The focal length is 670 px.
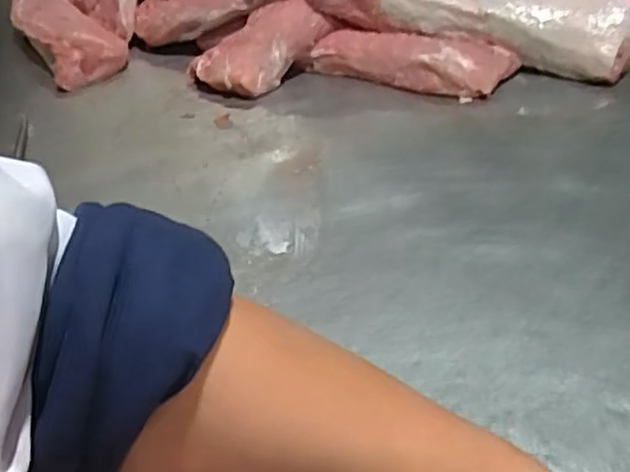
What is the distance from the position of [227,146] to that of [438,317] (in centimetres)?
43.8

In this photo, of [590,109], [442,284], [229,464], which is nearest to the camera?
[229,464]

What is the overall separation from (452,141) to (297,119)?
24.4 centimetres

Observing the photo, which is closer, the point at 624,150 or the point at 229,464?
the point at 229,464

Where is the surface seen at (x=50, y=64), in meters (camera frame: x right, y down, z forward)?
(-0.473, -0.307, 1.194)

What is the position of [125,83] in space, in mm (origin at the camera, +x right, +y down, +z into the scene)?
(-332, -267, 1171)

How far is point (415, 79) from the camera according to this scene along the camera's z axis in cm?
104.8

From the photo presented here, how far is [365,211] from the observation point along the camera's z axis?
0.81 meters

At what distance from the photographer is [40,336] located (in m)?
0.23

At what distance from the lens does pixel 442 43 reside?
3.573ft

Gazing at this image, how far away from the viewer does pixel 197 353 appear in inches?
9.39

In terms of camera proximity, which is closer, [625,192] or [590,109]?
[625,192]

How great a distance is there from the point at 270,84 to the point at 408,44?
23.6 cm

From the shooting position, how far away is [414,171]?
86.6cm

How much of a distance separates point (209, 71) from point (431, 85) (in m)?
0.36

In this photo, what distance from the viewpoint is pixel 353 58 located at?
109.6 cm

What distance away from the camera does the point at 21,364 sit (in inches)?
8.63

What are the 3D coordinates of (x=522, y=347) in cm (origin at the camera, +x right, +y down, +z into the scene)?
(19.4, 10.4, 62.3)

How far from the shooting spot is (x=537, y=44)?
1.03 metres

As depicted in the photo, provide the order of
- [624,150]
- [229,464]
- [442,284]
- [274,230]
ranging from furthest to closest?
[624,150] → [274,230] → [442,284] → [229,464]

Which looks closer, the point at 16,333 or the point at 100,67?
the point at 16,333

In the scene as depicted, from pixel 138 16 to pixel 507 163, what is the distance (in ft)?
2.42

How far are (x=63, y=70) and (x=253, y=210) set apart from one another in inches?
21.60
